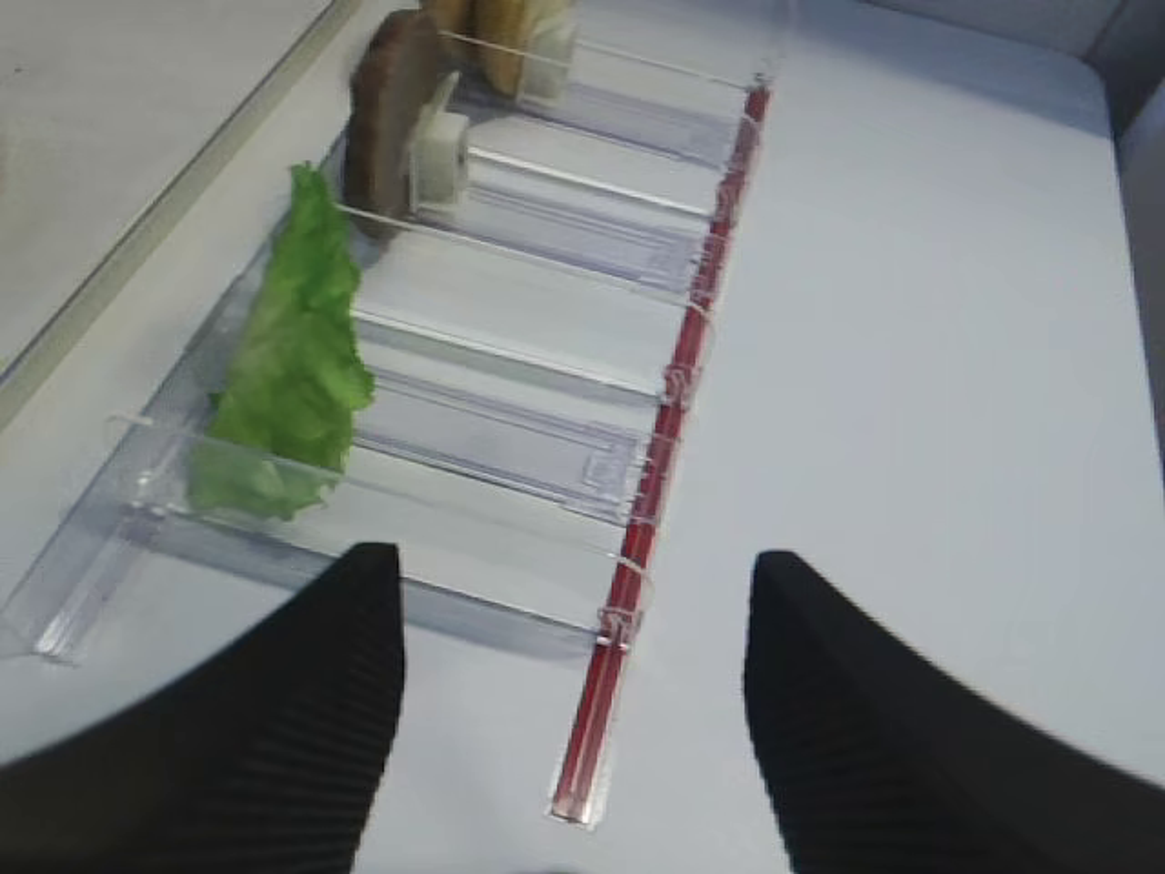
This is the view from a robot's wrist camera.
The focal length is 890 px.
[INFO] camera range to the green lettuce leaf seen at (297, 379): 27 centimeters.
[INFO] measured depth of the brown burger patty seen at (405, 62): 33 centimeters.
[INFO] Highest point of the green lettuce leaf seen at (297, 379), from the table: 9 centimeters.
